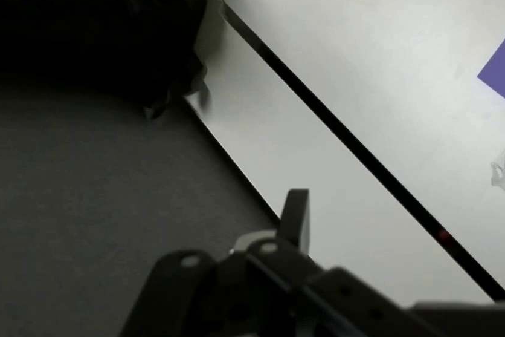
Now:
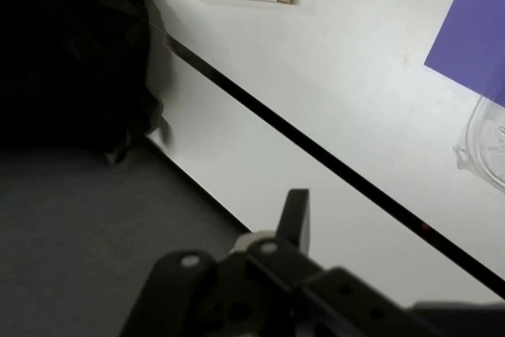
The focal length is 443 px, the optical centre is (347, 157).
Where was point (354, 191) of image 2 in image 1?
[382, 188]
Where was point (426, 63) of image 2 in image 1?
[479, 76]
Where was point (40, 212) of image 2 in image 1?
[76, 151]
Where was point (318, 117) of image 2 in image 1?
[360, 109]
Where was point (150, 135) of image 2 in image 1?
[188, 97]
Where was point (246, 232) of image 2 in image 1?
[266, 208]
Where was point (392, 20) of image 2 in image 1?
[453, 27]
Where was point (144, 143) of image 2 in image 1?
[180, 104]
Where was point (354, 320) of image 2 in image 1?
on the gripper
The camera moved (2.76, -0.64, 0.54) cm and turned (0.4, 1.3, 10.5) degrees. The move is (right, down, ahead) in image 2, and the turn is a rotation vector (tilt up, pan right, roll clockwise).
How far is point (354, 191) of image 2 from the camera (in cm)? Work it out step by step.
Same point in image 1: (382, 188)
Lens distortion: small
With the camera's turn undone = (382, 188) rotated by (-0.4, -1.3, -10.5) degrees = (377, 185)
Shift in x = 377 − 354 = 23 px
Pixels from centre = 377 − 347 = 30 px
Depth = (focal length × move right − pixels from centre × move ahead) ÷ shift = (443 × 2.76 − 30 × 0.54) ÷ 23 = (1222.68 − 16.2) ÷ 23 = 1206.48 ÷ 23 = 52.5 cm
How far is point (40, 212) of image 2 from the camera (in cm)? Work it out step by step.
Same point in image 1: (76, 151)
Lens distortion: small
With the camera's turn undone = (76, 151) rotated by (-0.4, -1.3, -10.5) degrees = (66, 205)
Shift in x = 66 − 40 = 26 px
Pixels from centre = 66 − 347 = -281 px
Depth = (focal length × move right − pixels from centre × move ahead) ÷ shift = (443 × 2.76 − (-281) × 0.54) ÷ 26 = (1222.68 − (-151.74)) ÷ 26 = 1374.42 ÷ 26 = 52.9 cm
